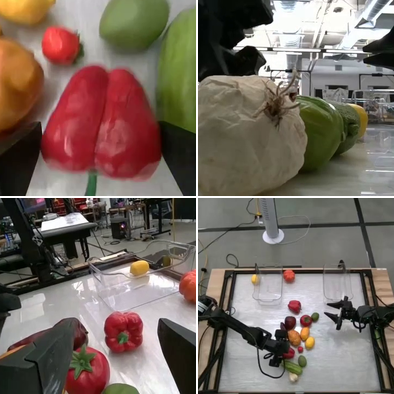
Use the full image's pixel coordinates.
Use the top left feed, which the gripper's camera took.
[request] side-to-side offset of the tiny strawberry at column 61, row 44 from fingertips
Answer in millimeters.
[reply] 27 millimeters left
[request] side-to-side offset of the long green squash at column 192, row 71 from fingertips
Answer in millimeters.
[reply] 62 millimeters right
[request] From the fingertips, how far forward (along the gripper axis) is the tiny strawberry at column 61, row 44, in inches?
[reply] Around 1.7 inches
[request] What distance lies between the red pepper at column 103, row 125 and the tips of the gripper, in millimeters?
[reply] Around 25 millimeters
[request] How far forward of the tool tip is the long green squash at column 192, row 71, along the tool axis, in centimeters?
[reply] Around 1.8 centimeters
